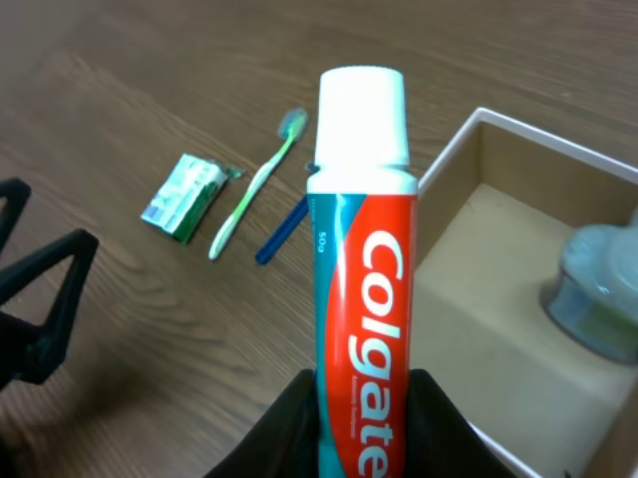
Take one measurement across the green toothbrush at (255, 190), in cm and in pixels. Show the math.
Physical size: about 19.2 cm
Edge pixels: (216, 258), (302, 109)
Size in pixels = sqrt((302 - 216)^2 + (258 - 109)^2) = 172 px
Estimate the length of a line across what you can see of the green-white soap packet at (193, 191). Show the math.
Physical size: about 8.8 cm
Edge pixels: (165, 232), (214, 162)
Size in pixels = sqrt((214 - 165)^2 + (232 - 162)^2) = 85 px
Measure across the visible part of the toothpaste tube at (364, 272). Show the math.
Physical size: about 1.8 cm
Edge pixels: (315, 272), (412, 272)
Size in pixels = 412 - 315 = 97 px
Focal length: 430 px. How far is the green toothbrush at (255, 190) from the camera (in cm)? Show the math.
Depth = focal length * physical size / size in pixels = 430 * 19.2 / 172 = 48.0 cm
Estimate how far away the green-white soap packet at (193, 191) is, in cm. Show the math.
Depth = focal length * physical size / size in pixels = 430 * 8.8 / 85 = 44.5 cm
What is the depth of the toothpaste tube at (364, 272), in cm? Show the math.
Depth = focal length * physical size / size in pixels = 430 * 1.8 / 97 = 8.0 cm
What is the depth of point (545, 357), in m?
0.324
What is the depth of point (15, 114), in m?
0.642
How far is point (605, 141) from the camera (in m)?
0.388
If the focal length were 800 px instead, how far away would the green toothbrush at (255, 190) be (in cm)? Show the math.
Depth = focal length * physical size / size in pixels = 800 * 19.2 / 172 = 89.3 cm
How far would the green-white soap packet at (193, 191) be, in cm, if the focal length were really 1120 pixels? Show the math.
Depth = focal length * physical size / size in pixels = 1120 * 8.8 / 85 = 116.0 cm
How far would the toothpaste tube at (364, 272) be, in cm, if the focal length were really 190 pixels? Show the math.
Depth = focal length * physical size / size in pixels = 190 * 1.8 / 97 = 3.5 cm
